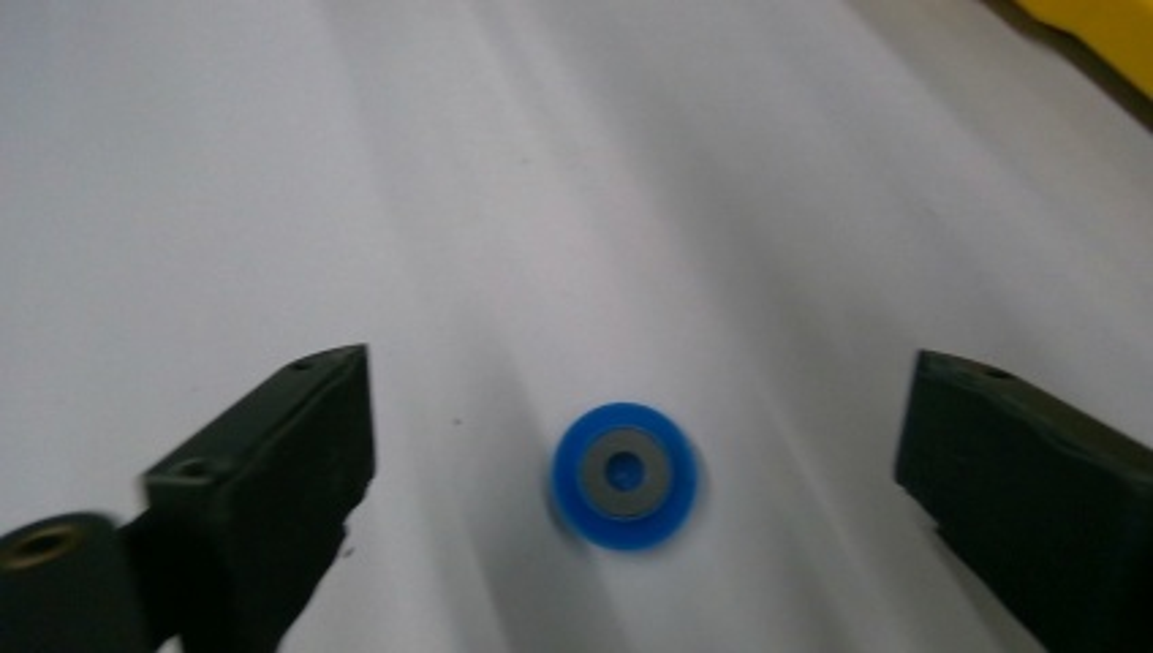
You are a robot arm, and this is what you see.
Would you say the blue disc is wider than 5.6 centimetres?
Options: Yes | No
No
